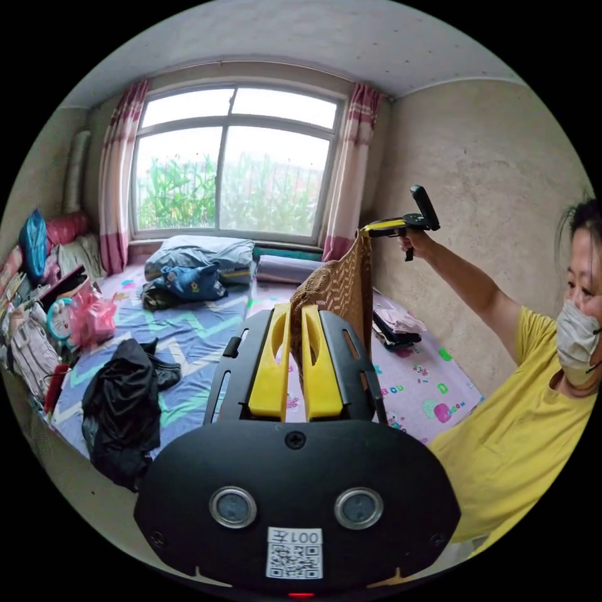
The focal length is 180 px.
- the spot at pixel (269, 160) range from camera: 1.78 m
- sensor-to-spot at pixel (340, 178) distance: 1.76 m
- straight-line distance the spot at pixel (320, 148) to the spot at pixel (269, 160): 0.71 m
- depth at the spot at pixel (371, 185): 2.02 m
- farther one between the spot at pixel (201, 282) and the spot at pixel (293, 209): the spot at pixel (293, 209)
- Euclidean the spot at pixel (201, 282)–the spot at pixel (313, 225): 1.76 m
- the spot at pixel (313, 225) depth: 2.35 m
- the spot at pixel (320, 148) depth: 1.80 m
